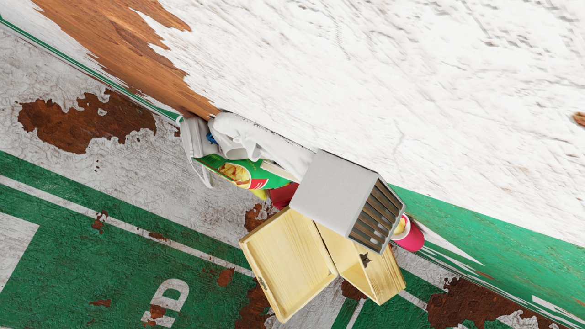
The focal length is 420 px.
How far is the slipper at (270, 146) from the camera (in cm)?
86.3
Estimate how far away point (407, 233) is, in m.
1.06
